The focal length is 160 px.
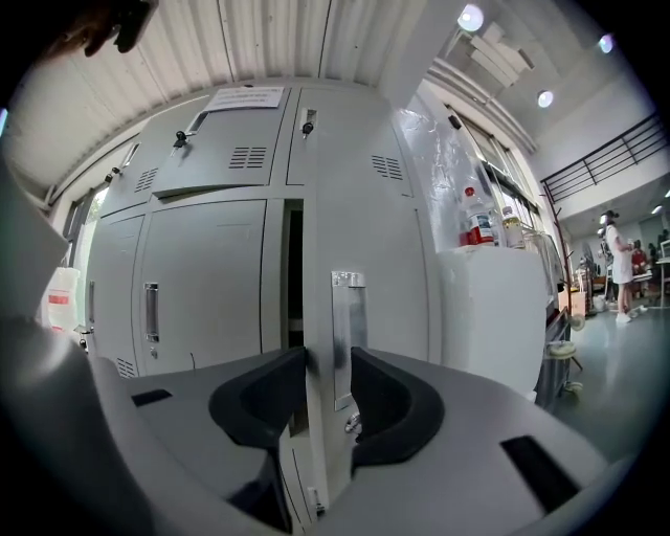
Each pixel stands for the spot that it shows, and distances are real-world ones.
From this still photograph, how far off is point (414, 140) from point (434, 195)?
0.227 m

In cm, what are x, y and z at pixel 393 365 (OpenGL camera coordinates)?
(2.9, -4.7, -6.8)

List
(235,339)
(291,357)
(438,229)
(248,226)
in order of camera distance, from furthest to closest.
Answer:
1. (438,229)
2. (248,226)
3. (235,339)
4. (291,357)

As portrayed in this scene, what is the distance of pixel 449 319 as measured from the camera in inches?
10.60

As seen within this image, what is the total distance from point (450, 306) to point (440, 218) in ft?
0.930

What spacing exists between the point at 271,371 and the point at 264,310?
6.86 inches

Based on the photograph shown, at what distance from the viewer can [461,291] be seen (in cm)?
25.8

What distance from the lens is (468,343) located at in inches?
9.26

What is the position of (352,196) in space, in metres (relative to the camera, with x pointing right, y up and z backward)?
(0.028, 0.116, -0.237)

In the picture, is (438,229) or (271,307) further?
(438,229)

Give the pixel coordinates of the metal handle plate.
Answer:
(347,336)

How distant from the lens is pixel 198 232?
221mm

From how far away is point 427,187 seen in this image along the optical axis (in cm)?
41.9

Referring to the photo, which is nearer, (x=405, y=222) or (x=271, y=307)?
(x=271, y=307)

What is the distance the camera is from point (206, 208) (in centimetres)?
22.9

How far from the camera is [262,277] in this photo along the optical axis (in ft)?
0.754

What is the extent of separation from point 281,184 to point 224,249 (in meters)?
0.150

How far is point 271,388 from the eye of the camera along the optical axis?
0.205 feet
